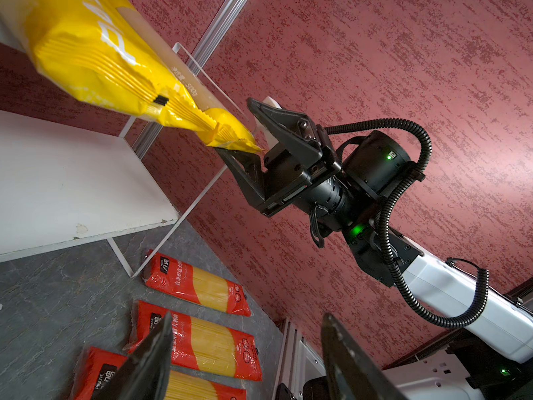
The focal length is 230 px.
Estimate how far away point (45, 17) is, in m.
0.078
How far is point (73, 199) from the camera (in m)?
0.267
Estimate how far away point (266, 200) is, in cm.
24.7
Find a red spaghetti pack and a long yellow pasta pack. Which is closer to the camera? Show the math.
Red spaghetti pack: at (170, 275), depth ≈ 47.6 cm
Long yellow pasta pack: at (79, 40), depth ≈ 8.1 cm
Comparison: 8.1 < 47.6
Closer to the camera: long yellow pasta pack
